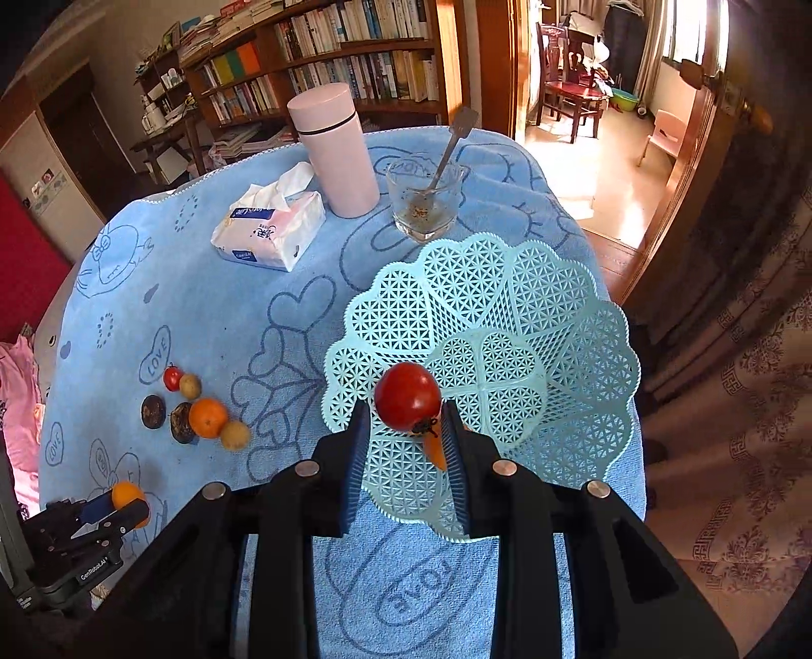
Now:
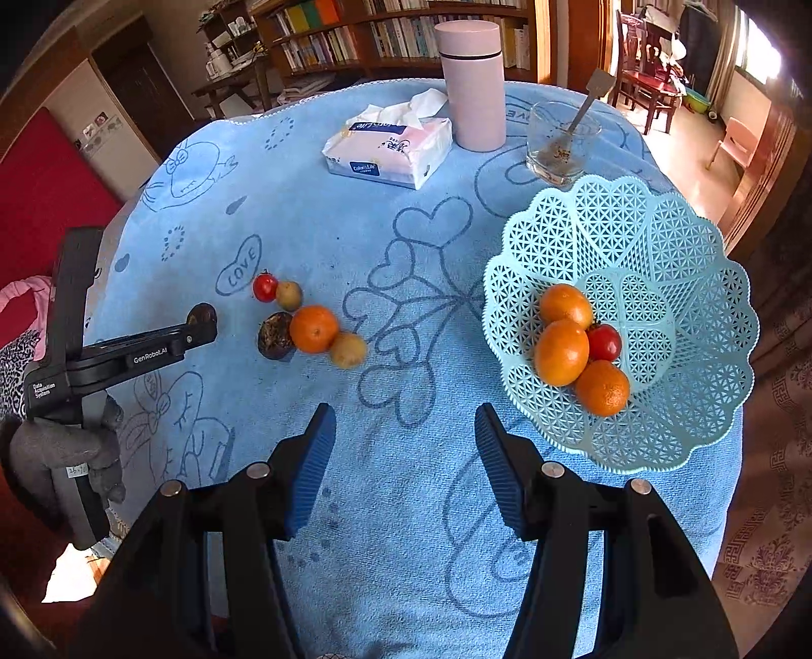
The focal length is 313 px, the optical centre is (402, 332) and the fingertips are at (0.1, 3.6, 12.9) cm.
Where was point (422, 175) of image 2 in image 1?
[292, 256]
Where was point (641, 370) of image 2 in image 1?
[505, 431]
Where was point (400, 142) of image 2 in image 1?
[267, 229]
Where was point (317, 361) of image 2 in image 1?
[215, 444]
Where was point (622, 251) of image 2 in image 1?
[483, 309]
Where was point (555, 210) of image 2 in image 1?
[402, 283]
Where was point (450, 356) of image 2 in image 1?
[314, 435]
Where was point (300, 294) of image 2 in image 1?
[199, 385]
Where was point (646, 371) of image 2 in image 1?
[512, 430]
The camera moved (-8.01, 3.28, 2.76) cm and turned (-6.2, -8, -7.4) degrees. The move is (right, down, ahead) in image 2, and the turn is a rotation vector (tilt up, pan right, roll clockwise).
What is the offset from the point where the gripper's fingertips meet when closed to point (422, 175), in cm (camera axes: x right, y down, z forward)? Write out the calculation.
Same point in image 1: (292, 256)
Lens distortion: too large to triangulate
Depth ≈ 28.7 cm
Right of the camera ≈ 2.0 cm
Down from the camera ≈ -15.9 cm
Offset = (right, down, depth) - fingertips = (2.0, -15.9, 28.7) - (0.1, 3.6, 12.9) = (1.9, -19.5, 15.8) cm
Between the fingers? no
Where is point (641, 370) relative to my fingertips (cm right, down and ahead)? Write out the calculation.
Same point in image 1: (505, 431)
Lens distortion: too large to triangulate
Depth ≈ 17.9 cm
Right of the camera ≈ 17.6 cm
Down from the camera ≈ 2.8 cm
Offset = (right, down, depth) - fingertips = (17.6, 2.8, 17.9) - (0.1, 3.6, 12.9) = (17.5, -0.8, 5.0) cm
Between the fingers? no
